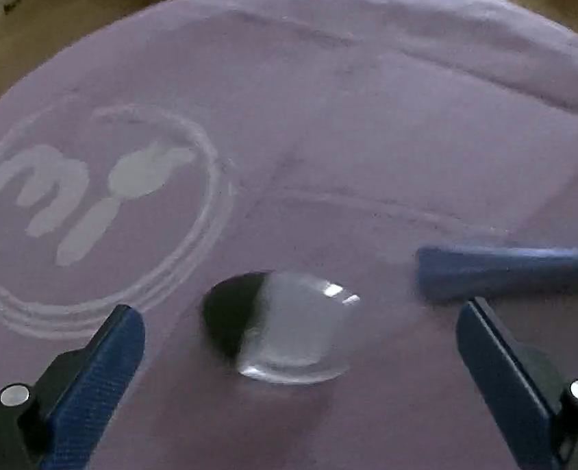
Which lies at the greater depth: point (357, 278) or point (296, 132)? Return JSON. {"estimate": "point (296, 132)"}
Determine whether point (1, 48) is positioned farther from the camera than point (361, 314). Return JSON. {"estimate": true}
Give an estimate of the distance between point (309, 303) and point (453, 427). Answer in cm. Return JSON. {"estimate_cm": 7.0}
which one is more distant point (453, 427) or point (309, 303)
Return JSON. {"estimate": "point (309, 303)"}
how far point (1, 48) from point (357, 278)
Answer in cm. Return JSON. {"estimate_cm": 204.1}
How far back from the lens is point (268, 175)? Answer in cm. Return JSON. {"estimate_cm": 19.4}
